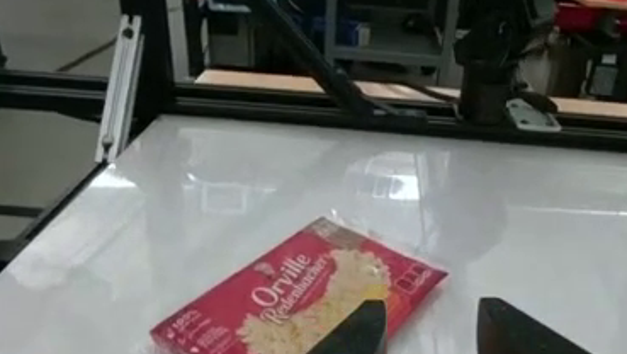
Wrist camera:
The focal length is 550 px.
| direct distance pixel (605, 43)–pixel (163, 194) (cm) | 279.3 |
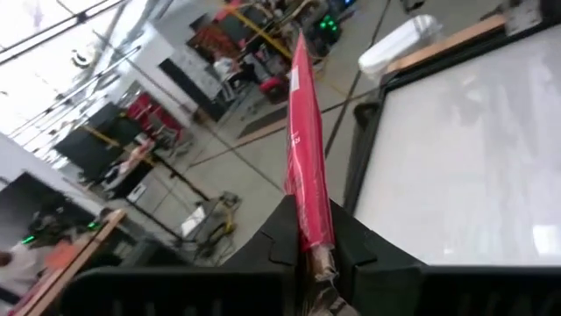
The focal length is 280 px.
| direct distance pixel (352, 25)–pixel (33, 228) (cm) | 521.5 |
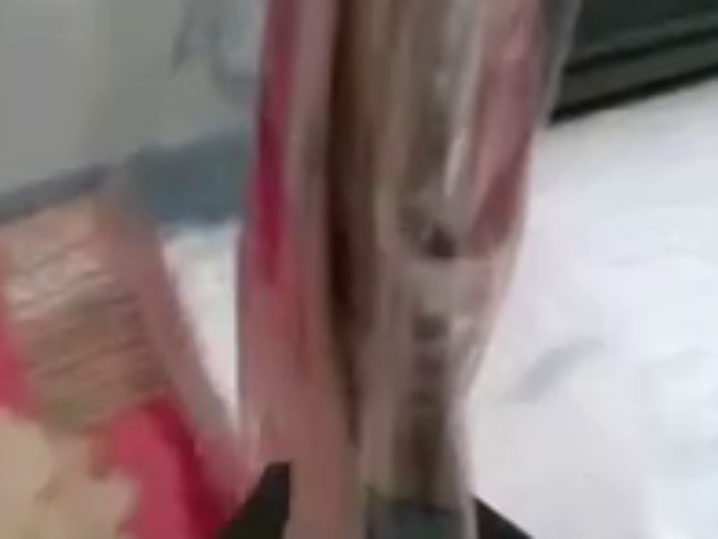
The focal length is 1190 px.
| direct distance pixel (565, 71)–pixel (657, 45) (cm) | 5.2 |
